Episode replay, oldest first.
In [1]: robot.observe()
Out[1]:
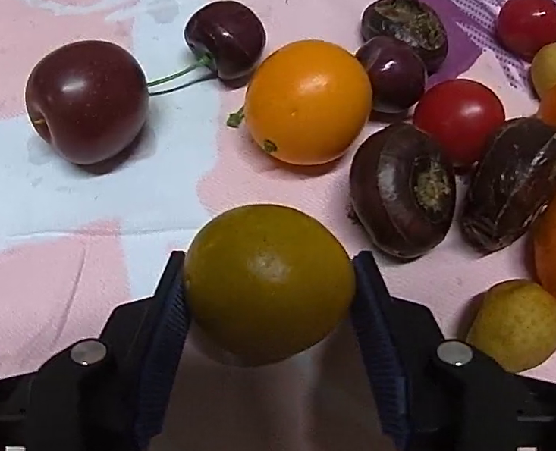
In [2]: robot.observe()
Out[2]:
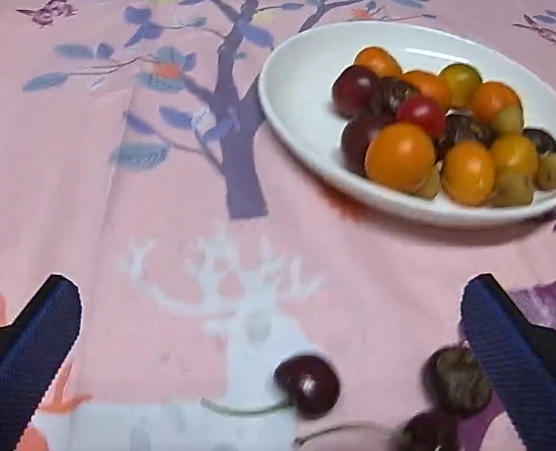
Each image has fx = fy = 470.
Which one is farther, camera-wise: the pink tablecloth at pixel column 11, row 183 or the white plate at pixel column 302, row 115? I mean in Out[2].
white plate
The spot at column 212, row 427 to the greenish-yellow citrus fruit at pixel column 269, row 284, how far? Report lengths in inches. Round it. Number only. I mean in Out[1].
2
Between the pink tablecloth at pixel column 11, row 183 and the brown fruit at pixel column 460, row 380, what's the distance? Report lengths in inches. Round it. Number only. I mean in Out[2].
11
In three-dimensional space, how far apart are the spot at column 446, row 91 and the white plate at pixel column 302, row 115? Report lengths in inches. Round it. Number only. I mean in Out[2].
4
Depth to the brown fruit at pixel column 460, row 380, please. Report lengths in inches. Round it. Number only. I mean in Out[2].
8
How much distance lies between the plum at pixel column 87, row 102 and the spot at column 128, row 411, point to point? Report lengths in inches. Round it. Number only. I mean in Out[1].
3
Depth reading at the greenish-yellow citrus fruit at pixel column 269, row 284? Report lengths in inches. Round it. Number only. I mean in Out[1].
4
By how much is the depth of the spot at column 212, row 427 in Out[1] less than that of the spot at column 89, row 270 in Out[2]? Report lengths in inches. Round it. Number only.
5
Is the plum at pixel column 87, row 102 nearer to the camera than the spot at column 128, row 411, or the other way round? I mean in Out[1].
spot at column 128, row 411
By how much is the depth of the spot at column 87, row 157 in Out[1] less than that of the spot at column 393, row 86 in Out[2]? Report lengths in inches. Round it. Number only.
6
